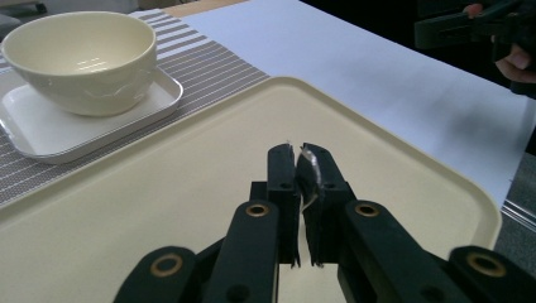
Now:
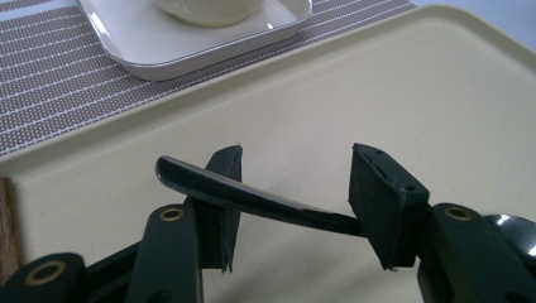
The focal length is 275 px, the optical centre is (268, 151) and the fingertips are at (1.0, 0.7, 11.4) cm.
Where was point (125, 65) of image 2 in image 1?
[34, 157]
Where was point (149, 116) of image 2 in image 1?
[53, 191]
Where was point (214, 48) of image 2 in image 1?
[111, 131]
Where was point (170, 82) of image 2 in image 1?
[72, 163]
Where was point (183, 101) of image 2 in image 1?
[82, 175]
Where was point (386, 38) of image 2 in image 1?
[245, 103]
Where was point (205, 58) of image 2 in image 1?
[103, 140]
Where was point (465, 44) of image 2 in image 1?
[302, 100]
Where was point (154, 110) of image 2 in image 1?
[58, 185]
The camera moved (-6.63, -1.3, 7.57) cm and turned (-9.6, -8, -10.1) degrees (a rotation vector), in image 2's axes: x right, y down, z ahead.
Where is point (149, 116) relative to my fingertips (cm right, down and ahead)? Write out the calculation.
Match in image 1: (53, 191)
Lens distortion: small
Corrected for the turn = (53, 191) rotated by (9.6, 8, 10.1) degrees = (109, 112)
Disparity in x = 109 - 149 = -40 px
Pixels from centre = 109 - 268 = -159 px
Depth = (focal length * move right - pixels from centre * move ahead) / disparity = (275 * (-6.63) - (-159) * 7.57) / (-40) = (-1823.25 - (-1203.63)) / (-40) = -619.62 / (-40) = 15.5 cm
Right of the camera = (x - centre x) * depth / focal length = (149 - 268) * 15.5 / 275 = -6.7 cm
Down from the camera = (y - centre y) * depth / focal length = (116 - 151) * 15.5 / 275 = -2.0 cm
From the fingertips = (right, down, depth) - fingertips = (-6.7, -2.0, 15.5) - (1.0, 0.7, 11.4) = (-7.7, -2.7, 4.1) cm
Between the fingers? no
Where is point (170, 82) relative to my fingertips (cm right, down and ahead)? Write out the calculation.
Match in image 1: (72, 163)
Lens distortion: small
Corrected for the turn = (72, 163) rotated by (9.6, 8, 10.1) degrees = (127, 89)
Disparity in x = 127 - 170 = -43 px
Pixels from centre = 127 - 268 = -141 px
Depth = (focal length * move right - pixels from centre * move ahead) / disparity = (275 * (-6.63) - (-141) * 7.57) / (-43) = (-1823.25 - (-1067.37)) / (-43) = -755.88 / (-43) = 17.6 cm
Right of the camera = (x - centre x) * depth / focal length = (170 - 268) * 17.6 / 275 = -6.3 cm
Down from the camera = (y - centre y) * depth / focal length = (82 - 151) * 17.6 / 275 = -4.4 cm
From the fingertips = (right, down, depth) - fingertips = (-6.3, -4.4, 17.6) - (1.0, 0.7, 11.4) = (-7.3, -5.1, 6.2) cm
Between the fingers? no
